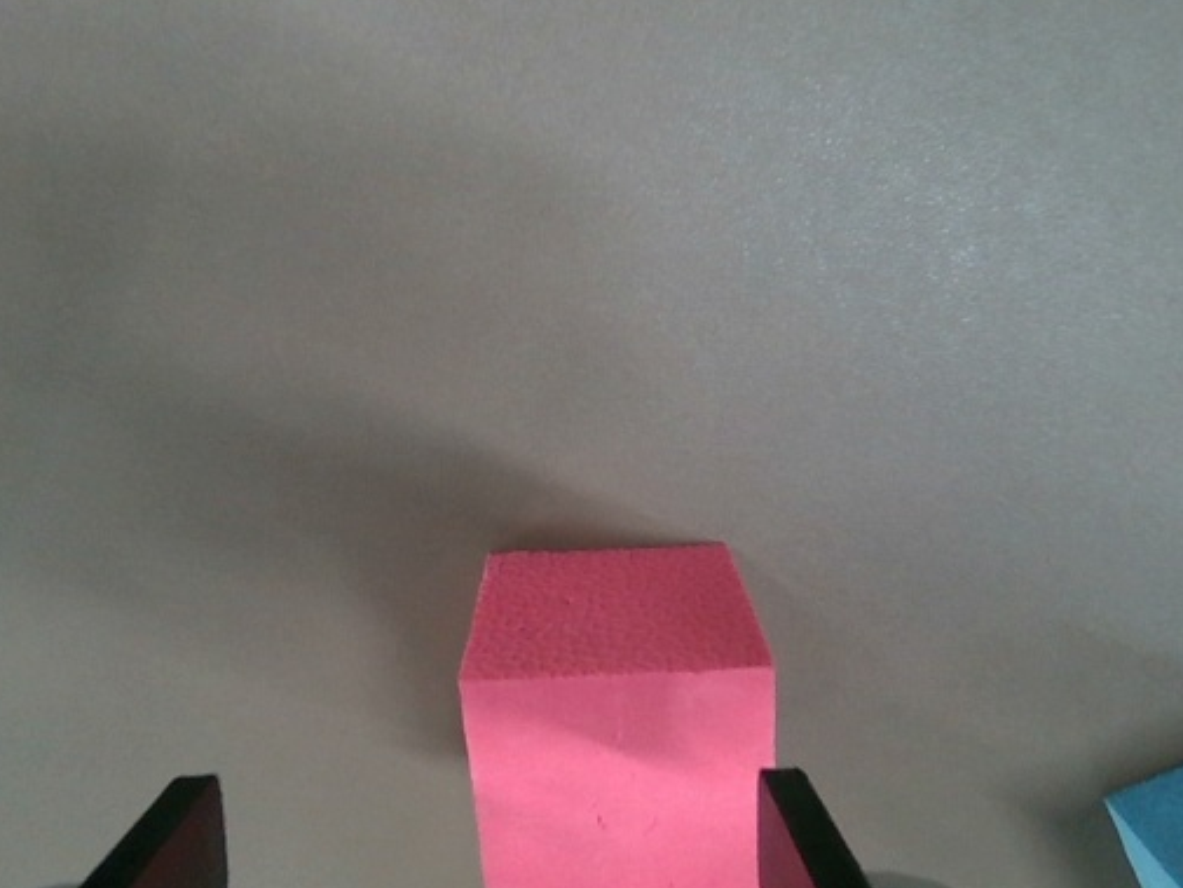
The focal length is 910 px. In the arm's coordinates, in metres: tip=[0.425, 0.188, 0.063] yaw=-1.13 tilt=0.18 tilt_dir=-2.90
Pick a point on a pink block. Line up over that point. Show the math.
Pink block: at (617, 687)
Where the gripper would land: (497, 748)
Gap right in the image ≈ 0.023 m
Gap up in the image ≈ 0.012 m
Image right, in the arm's axes = (cos(yaw), sin(yaw)) = (cos(-1.13), sin(-1.13)) = (0.427, -0.904)
Image up, in the arm's axes = (-sin(yaw), cos(yaw)) = (0.904, 0.427)
Move = gap right × image right + gap up × image up = 0.023 × (0.427, -0.904) + 0.012 × (0.904, 0.427) = (0.021, -0.016) m
New position = tip + move = (0.425, 0.188) + (0.021, -0.016) = (0.446, 0.172) m
Distance to move = √(0.021² + (-0.016)²) = 0.026 m
Already lined up (within 0.02 m)? 0.026 ≥ 0.02, so no
